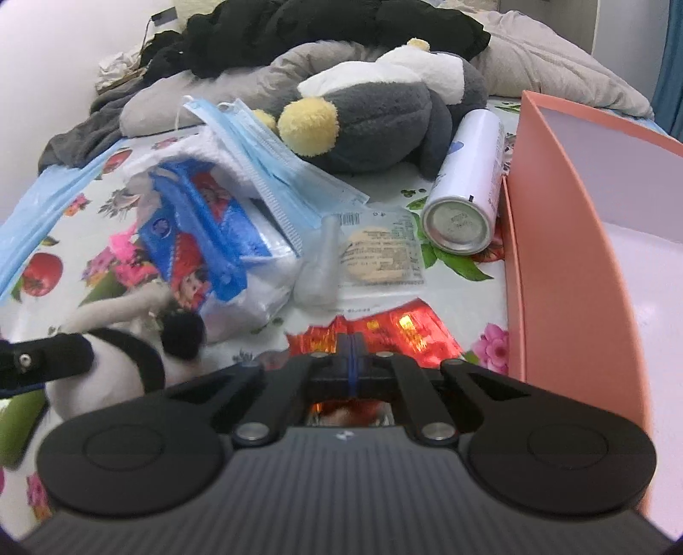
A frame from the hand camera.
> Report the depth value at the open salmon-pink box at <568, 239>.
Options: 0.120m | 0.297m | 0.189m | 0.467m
0.120m
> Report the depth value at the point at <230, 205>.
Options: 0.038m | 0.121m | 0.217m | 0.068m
0.217m
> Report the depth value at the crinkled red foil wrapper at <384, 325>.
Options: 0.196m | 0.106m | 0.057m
0.196m
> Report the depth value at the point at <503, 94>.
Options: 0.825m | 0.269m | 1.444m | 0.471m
0.471m
